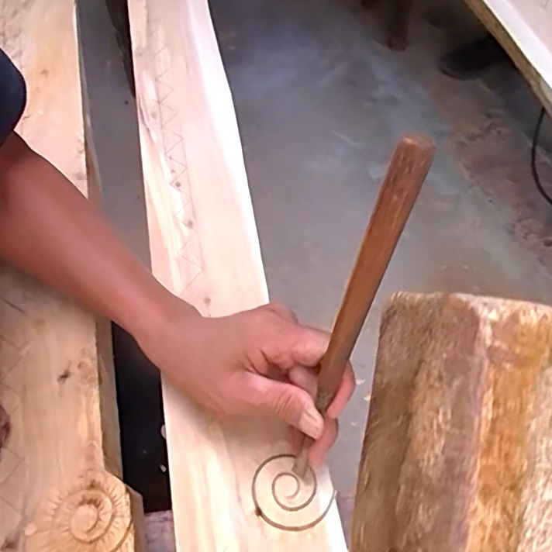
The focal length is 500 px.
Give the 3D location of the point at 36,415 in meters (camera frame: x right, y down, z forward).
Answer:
(-0.192, 0.112, 0.403)

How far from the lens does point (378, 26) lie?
153.7 centimetres

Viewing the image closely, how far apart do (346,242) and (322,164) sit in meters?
0.253

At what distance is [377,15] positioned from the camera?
1537 millimetres

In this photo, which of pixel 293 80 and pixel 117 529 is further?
pixel 293 80

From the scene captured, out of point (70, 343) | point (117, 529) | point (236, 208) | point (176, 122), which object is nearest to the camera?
point (117, 529)

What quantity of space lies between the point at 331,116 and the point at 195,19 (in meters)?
0.822

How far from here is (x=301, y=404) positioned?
1.064 ft

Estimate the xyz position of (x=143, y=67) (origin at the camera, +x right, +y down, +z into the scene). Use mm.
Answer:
(-163, -256, 615)

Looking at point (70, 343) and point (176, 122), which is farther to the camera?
point (176, 122)

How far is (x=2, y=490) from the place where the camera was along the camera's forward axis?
0.373m

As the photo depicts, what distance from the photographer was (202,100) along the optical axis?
1.915 feet

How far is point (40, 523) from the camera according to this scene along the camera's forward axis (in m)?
0.363

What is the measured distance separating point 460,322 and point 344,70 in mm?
1541

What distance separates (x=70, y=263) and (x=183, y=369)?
0.420ft

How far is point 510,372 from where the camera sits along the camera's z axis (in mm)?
97

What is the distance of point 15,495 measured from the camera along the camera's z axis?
1.218 ft

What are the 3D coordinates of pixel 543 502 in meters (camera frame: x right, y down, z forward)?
(0.055, 0.046, 0.103)

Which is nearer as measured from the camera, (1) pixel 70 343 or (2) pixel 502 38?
(1) pixel 70 343

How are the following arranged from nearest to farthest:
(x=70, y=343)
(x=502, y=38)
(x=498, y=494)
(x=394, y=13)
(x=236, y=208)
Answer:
1. (x=498, y=494)
2. (x=70, y=343)
3. (x=236, y=208)
4. (x=502, y=38)
5. (x=394, y=13)

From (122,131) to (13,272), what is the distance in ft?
3.519

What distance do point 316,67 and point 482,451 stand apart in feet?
5.206

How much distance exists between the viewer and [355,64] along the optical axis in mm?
1492
